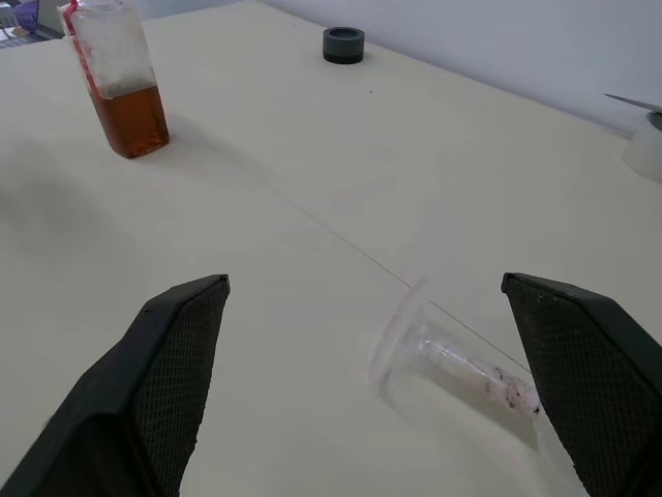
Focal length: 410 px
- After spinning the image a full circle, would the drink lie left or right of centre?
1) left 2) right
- 1
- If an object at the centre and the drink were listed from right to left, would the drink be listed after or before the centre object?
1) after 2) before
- 1
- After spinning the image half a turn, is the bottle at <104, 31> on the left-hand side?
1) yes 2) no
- 2
